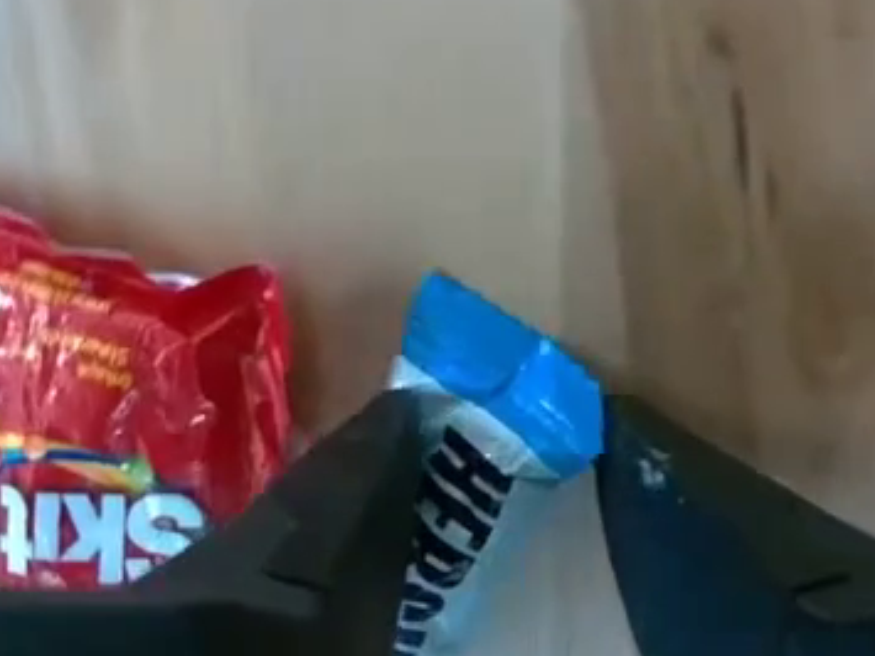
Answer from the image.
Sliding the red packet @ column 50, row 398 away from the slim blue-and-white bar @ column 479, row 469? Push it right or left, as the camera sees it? Left.
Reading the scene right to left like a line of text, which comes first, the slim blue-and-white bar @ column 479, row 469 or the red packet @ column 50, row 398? The slim blue-and-white bar.
